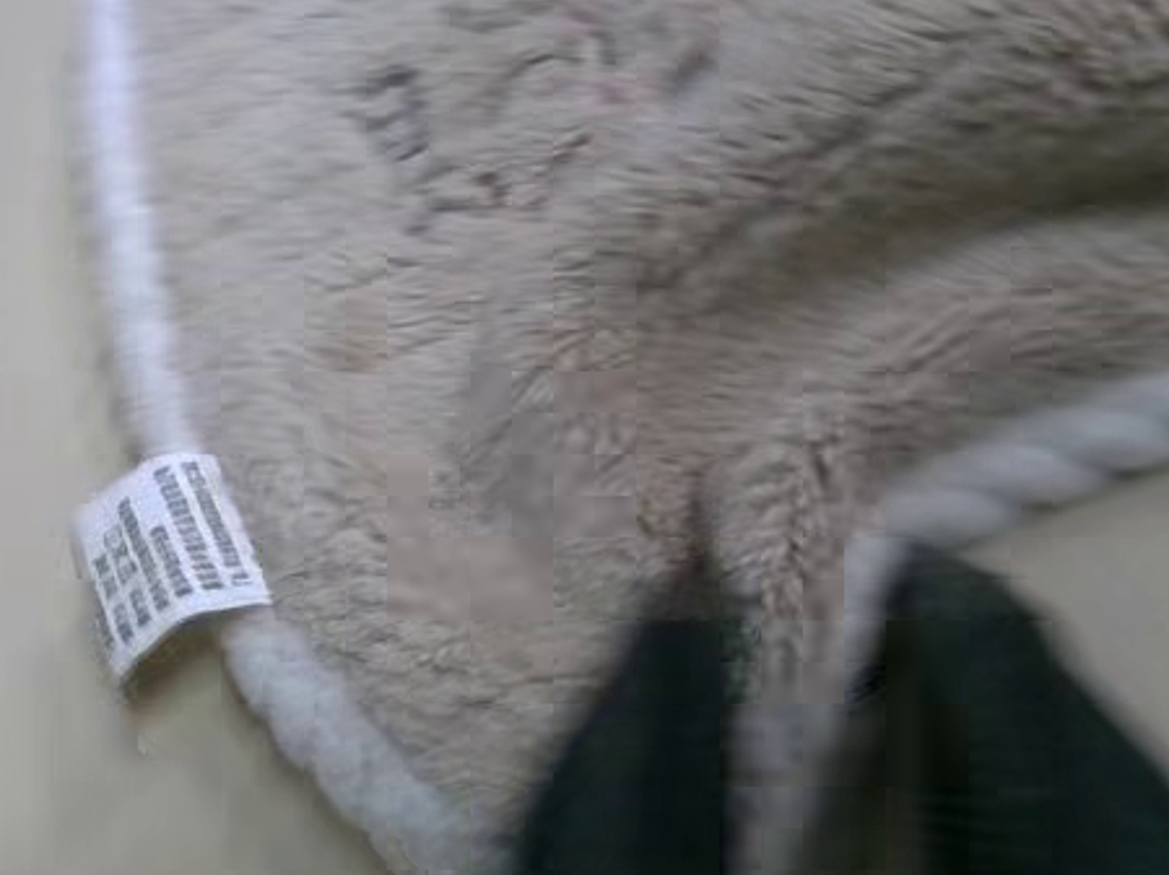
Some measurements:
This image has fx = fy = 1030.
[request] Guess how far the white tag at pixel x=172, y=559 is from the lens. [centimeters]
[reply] about 10.1 centimeters
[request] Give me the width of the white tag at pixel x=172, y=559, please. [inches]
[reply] about 0.6 inches
